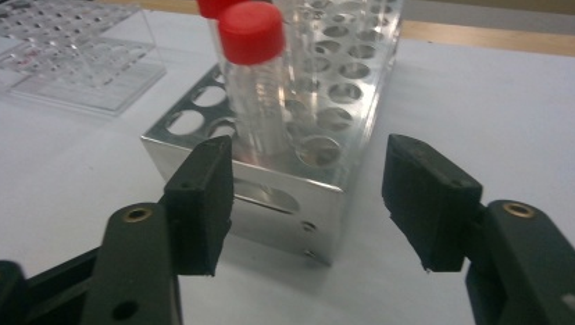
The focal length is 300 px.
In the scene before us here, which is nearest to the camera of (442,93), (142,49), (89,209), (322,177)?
(322,177)

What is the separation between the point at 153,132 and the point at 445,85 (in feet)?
0.872

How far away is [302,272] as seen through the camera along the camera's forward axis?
174 mm

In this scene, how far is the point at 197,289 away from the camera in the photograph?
0.559 feet

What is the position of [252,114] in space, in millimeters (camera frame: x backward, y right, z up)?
(-123, -14, 20)

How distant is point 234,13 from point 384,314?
156 millimetres

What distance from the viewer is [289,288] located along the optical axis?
0.169 meters

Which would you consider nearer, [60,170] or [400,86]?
[60,170]

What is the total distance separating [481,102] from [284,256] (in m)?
0.227

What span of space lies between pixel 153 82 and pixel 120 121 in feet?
0.205

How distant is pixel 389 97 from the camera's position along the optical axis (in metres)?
0.281

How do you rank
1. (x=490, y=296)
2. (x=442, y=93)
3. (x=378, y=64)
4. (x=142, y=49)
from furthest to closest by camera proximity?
(x=142, y=49) → (x=442, y=93) → (x=378, y=64) → (x=490, y=296)

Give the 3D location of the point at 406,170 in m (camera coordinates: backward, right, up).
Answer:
(-0.090, 0.035, -0.002)

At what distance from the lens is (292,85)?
170 mm

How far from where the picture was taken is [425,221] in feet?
0.268

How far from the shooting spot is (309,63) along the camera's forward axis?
0.185 metres

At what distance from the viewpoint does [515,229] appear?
0.207 ft

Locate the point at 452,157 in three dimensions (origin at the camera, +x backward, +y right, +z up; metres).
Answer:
(-0.228, 0.125, 0.004)

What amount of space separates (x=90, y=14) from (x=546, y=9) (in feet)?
5.142

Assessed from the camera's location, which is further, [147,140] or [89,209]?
[89,209]

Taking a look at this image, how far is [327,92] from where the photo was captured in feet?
0.536

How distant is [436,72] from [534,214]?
27.5 centimetres

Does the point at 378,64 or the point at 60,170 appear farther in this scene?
the point at 60,170
